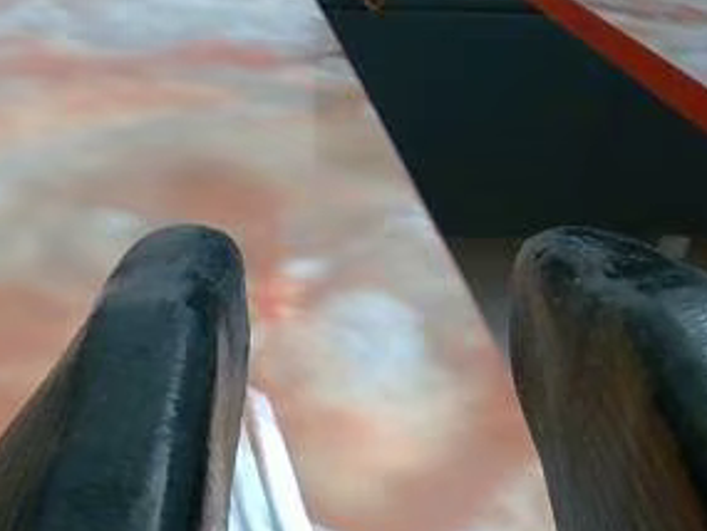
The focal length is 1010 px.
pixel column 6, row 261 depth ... 10.5 in.
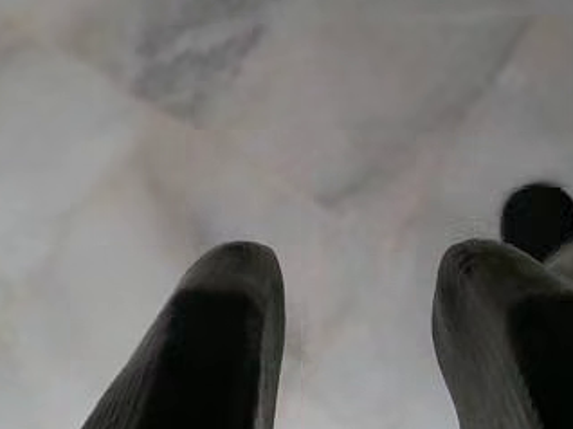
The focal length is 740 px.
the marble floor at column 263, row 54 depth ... 27.2 in.
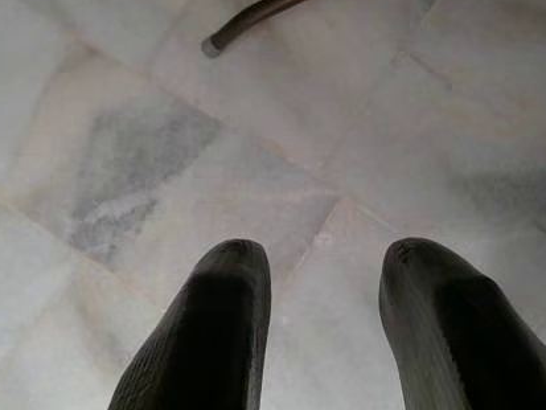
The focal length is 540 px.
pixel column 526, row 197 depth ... 25.0 in.
